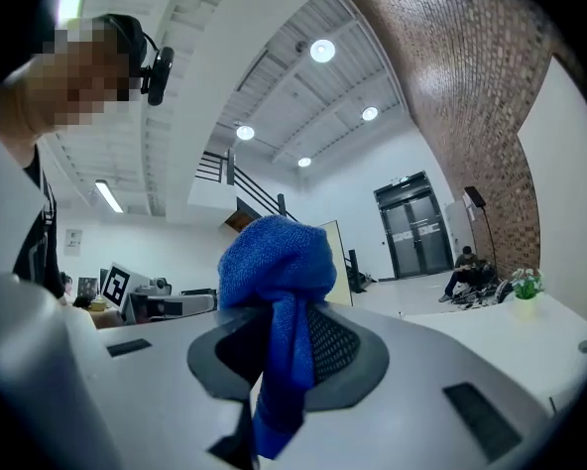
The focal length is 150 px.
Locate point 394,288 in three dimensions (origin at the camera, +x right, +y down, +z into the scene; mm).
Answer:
(2761, 1485, 3596)

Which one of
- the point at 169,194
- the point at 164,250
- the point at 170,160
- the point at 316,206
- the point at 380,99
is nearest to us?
the point at 170,160

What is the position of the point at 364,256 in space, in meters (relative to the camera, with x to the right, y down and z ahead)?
(2.556, 0.786, 5.127)

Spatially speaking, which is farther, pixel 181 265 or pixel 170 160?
pixel 181 265

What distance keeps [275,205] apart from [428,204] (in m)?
4.88

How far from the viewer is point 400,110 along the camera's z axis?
12.354 feet

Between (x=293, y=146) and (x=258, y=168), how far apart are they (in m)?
1.79

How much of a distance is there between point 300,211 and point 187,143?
5.61m

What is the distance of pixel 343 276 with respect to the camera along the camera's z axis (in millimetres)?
2401

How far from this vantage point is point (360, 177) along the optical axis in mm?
5214

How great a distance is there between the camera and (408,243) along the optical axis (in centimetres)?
417.6

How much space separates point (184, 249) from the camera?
341.5cm

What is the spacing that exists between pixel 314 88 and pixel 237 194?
4.09 meters

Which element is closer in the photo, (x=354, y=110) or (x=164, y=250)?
(x=164, y=250)

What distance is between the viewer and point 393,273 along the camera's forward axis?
14.510ft

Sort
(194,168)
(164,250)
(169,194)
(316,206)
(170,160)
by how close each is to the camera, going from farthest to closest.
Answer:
(316,206) → (164,250) → (169,194) → (194,168) → (170,160)

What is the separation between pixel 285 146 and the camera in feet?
18.18

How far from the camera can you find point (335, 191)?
5.97 meters

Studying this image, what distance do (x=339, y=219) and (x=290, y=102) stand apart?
4568mm

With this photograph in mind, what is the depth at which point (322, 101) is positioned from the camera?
3.84 meters

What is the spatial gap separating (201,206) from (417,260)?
604.6 centimetres

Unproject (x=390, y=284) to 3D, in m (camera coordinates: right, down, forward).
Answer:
(2.978, 1.542, 4.096)

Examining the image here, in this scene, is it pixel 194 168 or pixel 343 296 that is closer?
pixel 194 168
